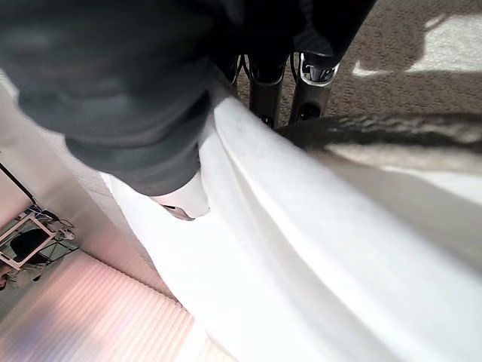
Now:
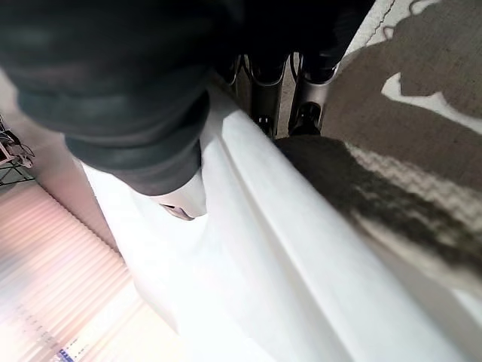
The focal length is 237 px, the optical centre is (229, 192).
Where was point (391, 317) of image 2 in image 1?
out of view
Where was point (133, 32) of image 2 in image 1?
on the gripper
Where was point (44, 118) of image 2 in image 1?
on the gripper
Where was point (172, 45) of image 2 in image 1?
on the gripper
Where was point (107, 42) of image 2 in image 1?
on the gripper
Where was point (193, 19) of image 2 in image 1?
on the gripper
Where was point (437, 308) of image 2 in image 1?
out of view
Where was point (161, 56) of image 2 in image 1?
on the gripper
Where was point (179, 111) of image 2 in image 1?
on the gripper
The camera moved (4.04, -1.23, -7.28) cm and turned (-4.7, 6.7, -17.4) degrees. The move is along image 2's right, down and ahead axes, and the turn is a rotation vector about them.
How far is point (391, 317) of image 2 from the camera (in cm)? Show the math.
Same point in image 1: out of view, so can't triangulate
Estimated depth ≈ 7.6 cm
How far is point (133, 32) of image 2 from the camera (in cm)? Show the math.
Same point in image 1: it moves with the camera, so can't triangulate
Estimated depth ≈ 6.2 cm
